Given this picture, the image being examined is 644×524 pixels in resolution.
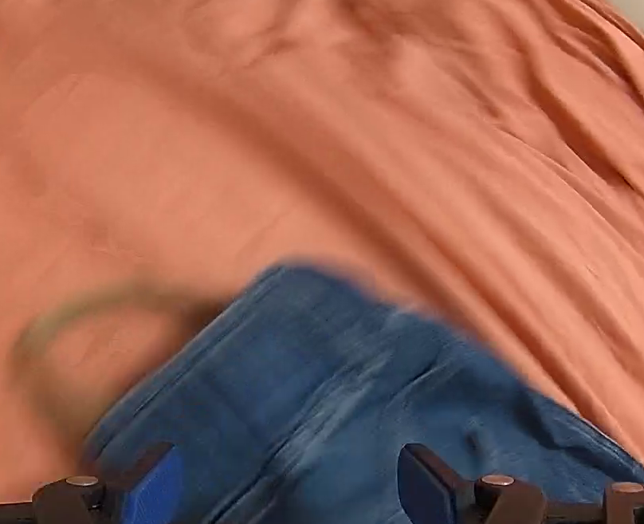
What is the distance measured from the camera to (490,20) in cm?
73.2

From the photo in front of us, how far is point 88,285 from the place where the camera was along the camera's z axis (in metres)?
0.248

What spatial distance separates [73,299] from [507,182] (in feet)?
1.430

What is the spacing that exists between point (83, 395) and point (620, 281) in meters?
0.538

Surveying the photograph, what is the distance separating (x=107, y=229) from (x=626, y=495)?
249 millimetres

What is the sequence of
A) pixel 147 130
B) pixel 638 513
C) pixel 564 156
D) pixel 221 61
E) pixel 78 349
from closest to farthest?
pixel 638 513 → pixel 78 349 → pixel 147 130 → pixel 221 61 → pixel 564 156

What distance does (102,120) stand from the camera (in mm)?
320

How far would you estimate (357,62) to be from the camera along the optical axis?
1.874 ft

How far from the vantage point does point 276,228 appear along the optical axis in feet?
1.107

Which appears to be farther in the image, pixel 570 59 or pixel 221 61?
pixel 570 59

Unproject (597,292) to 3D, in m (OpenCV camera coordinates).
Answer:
(0.246, 0.023, 0.490)

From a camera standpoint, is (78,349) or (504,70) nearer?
(78,349)

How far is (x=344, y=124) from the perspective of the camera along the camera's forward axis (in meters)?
0.448

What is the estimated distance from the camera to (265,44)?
49.6 cm

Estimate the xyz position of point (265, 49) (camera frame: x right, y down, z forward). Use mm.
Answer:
(-46, -183, 484)

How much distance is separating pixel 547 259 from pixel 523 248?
0.086 ft

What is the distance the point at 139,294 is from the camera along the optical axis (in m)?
0.258
